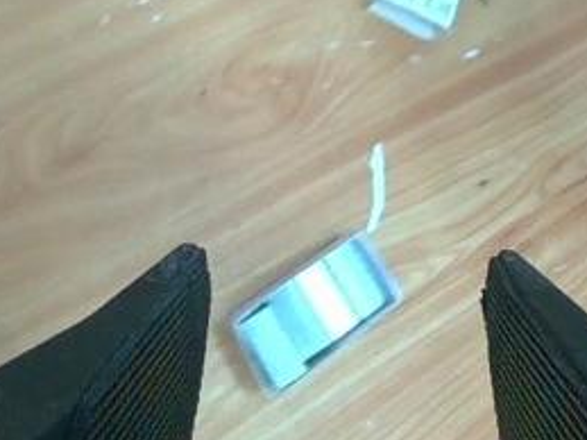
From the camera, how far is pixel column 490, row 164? 38.9 centimeters.
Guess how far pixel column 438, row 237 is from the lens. 37.7 centimeters.
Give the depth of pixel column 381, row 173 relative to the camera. 37.1 centimeters.
